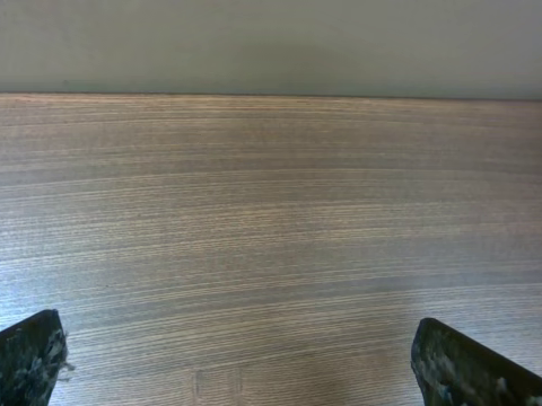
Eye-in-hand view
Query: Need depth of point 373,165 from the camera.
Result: 42.1 centimetres
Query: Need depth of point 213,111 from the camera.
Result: 40.7 centimetres
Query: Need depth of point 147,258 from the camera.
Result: 32.7 centimetres
